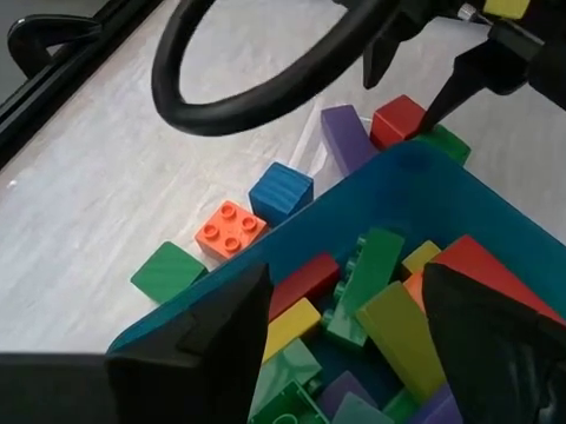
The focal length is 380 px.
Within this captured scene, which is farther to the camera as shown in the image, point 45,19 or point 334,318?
point 45,19

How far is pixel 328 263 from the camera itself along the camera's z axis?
20.5 centimetres

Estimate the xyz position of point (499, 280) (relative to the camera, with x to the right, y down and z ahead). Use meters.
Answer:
(0.102, 0.032, 0.174)

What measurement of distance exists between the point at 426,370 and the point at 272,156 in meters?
0.18

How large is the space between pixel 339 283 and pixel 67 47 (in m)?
0.32

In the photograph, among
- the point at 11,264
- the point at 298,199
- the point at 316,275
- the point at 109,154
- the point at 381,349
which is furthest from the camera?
the point at 109,154

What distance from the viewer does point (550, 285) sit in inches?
6.75

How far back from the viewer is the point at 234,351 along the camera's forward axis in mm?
73

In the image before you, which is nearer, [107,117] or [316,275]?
[316,275]

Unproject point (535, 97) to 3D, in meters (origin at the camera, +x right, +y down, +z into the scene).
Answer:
(0.208, -0.095, 0.303)

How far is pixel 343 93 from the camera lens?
31.8 cm

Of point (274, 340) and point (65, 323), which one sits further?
point (65, 323)

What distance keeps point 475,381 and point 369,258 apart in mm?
126

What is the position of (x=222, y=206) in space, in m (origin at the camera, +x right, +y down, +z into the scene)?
(-0.037, -0.003, 0.235)

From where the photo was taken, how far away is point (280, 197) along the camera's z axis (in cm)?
22.9

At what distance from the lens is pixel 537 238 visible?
17.0cm

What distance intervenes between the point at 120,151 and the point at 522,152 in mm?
302

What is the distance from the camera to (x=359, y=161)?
25.9 centimetres

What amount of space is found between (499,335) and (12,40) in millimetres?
412

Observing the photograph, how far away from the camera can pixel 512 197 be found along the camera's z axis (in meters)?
0.25

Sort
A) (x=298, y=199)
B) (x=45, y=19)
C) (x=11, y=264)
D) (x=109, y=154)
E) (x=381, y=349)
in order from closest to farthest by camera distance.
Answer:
(x=381, y=349)
(x=298, y=199)
(x=11, y=264)
(x=109, y=154)
(x=45, y=19)

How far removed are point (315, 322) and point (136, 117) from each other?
0.755 feet

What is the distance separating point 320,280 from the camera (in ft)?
0.66
